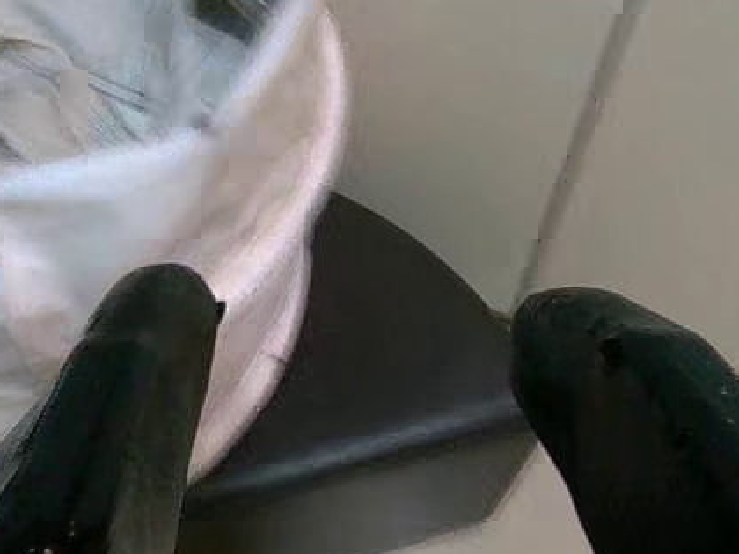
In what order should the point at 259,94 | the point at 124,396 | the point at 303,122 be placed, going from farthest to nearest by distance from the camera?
1. the point at 303,122
2. the point at 259,94
3. the point at 124,396

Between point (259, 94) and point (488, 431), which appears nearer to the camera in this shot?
point (259, 94)

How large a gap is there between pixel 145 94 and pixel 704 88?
1.245 feet

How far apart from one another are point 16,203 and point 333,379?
0.32 m

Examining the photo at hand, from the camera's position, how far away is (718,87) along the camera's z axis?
0.51m

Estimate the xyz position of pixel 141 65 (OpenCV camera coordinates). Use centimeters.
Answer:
(-12.3, -11.4, 37.4)

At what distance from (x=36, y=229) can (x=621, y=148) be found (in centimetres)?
46.7

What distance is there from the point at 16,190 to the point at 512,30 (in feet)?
1.30

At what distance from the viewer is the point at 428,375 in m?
0.52

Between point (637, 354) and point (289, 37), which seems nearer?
point (637, 354)

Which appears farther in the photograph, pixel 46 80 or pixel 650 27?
pixel 650 27

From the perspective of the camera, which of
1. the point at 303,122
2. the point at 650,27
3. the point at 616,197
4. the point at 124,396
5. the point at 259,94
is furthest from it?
the point at 616,197

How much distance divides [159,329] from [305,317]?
46.9 cm

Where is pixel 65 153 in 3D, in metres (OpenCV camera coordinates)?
(-0.138, -0.056, 0.313)

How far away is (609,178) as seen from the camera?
59.9cm

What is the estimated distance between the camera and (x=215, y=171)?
0.24m

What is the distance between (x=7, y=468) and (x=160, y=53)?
13.73 inches

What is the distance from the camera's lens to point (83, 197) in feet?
0.75

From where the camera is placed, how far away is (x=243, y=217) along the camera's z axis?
0.29m

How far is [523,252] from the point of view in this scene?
2.310ft

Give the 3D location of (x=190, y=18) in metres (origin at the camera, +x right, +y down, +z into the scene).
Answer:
(-0.095, -0.137, 0.371)

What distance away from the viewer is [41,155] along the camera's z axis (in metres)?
0.30

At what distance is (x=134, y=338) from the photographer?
0.246ft
